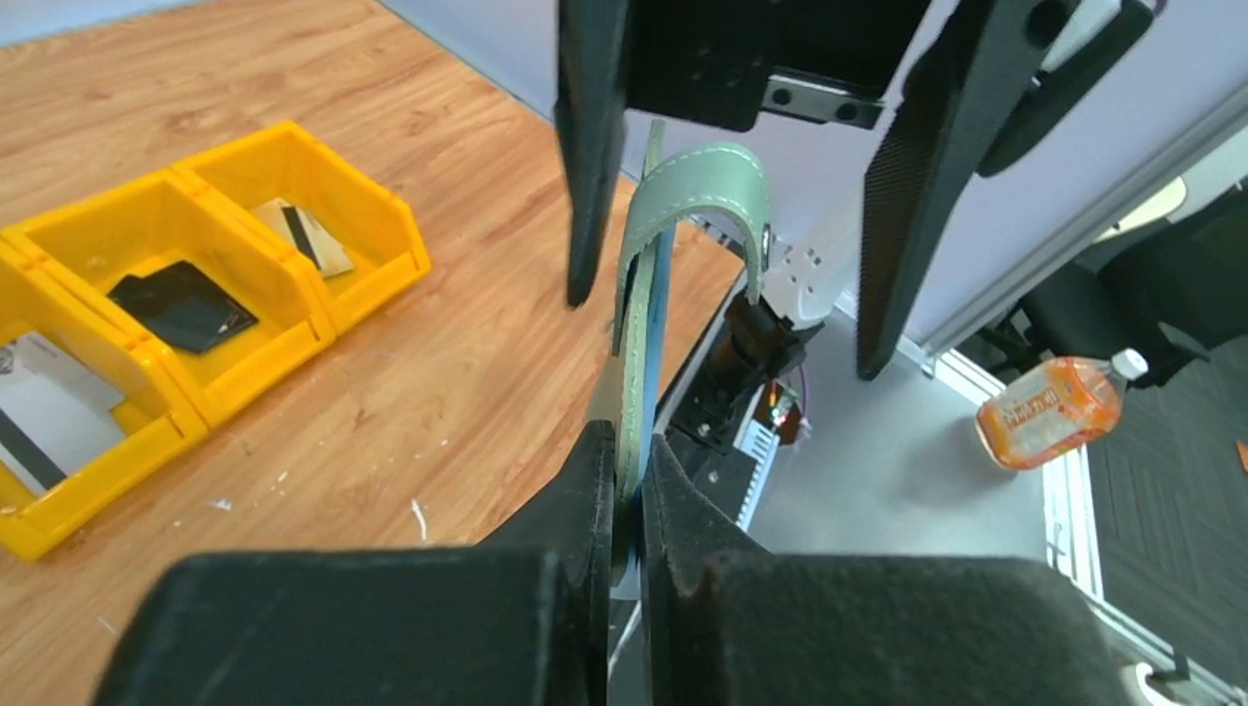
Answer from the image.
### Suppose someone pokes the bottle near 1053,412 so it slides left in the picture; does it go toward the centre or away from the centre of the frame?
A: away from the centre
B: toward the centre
B

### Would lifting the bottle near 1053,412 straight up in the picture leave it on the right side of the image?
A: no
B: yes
B

